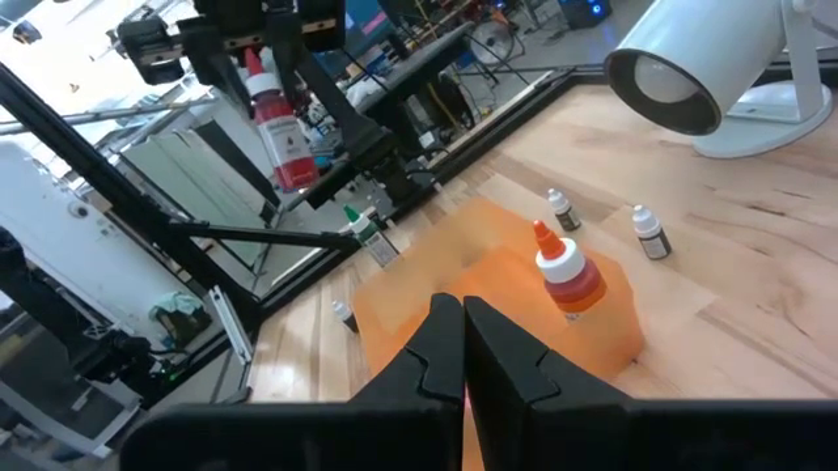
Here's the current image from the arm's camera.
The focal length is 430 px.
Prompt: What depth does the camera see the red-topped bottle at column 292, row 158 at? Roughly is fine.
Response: I'd estimate 35 cm.

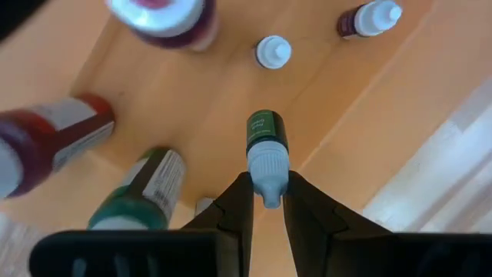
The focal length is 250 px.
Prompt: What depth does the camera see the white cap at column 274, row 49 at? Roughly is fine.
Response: I'd estimate 13 cm.

